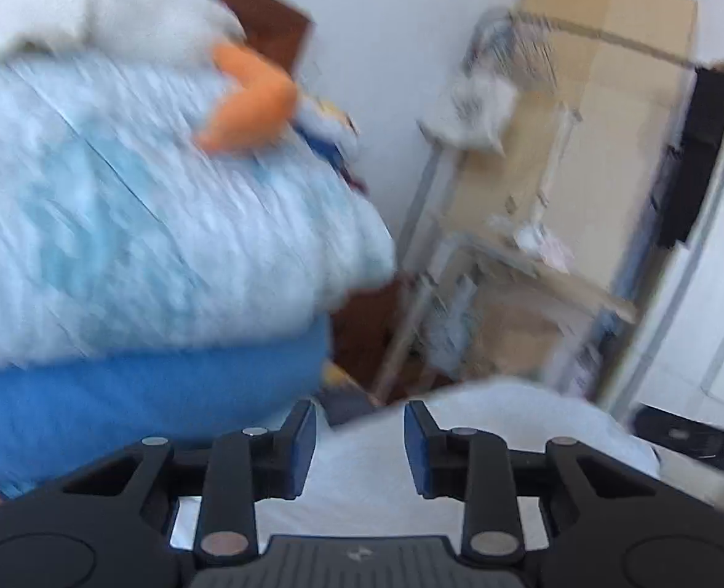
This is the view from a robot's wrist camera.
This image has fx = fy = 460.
How do the pale blue duvet located at (x=92, y=219) and the orange plush located at (x=246, y=103) compare, which is closer to the camera?

The pale blue duvet.

How do the spot at pixel (x=721, y=333) and the spot at pixel (x=275, y=96) compare, which is closer to the camera?

The spot at pixel (x=275, y=96).

How do the spot at pixel (x=477, y=41) and the spot at pixel (x=176, y=364) compare, which is closer to the camera?

The spot at pixel (x=176, y=364).

How do the spot at pixel (x=608, y=47) and the spot at pixel (x=721, y=308) compare, which is closer to the camera?

The spot at pixel (x=721, y=308).

